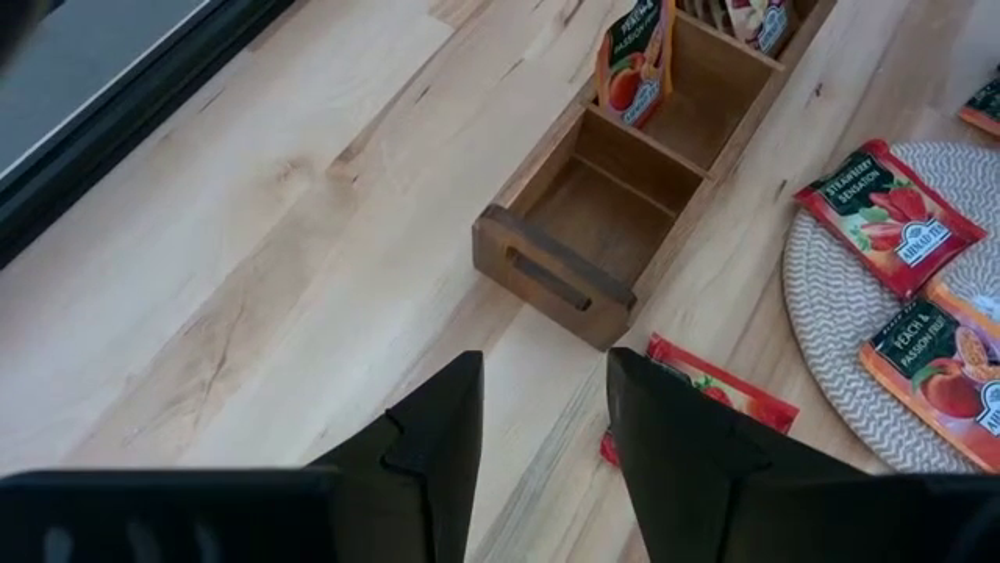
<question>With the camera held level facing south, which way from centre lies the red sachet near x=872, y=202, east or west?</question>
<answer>West</answer>
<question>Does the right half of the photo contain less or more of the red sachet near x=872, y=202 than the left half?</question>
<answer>More</answer>
